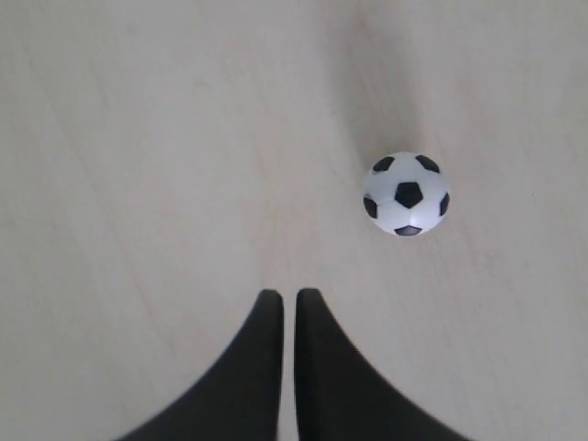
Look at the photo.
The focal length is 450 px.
the soccer ball physical width: 3 cm.
